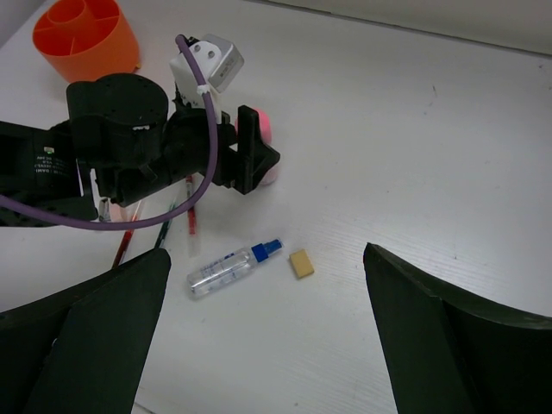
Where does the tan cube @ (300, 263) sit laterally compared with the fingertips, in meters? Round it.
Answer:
Approximately 0.04 m to the right.
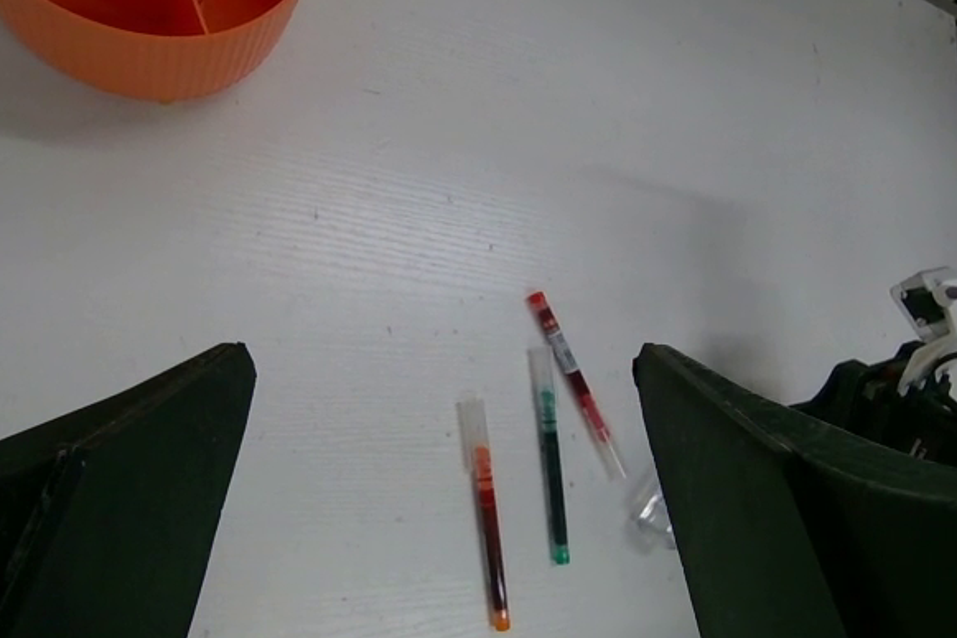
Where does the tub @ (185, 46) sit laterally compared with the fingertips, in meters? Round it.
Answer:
Approximately 0.11 m to the left.
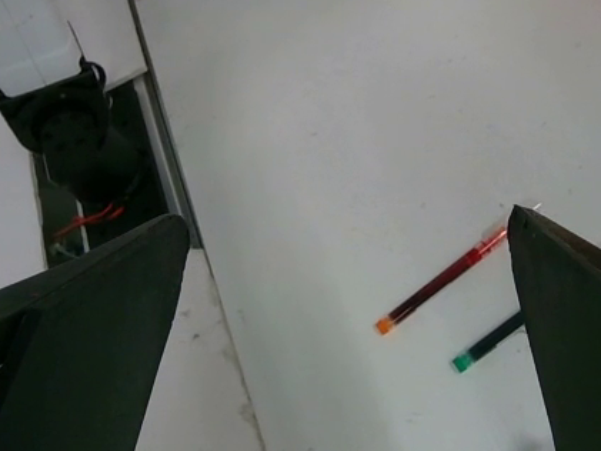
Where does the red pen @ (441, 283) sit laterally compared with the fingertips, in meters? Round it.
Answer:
Approximately 0.06 m to the right.
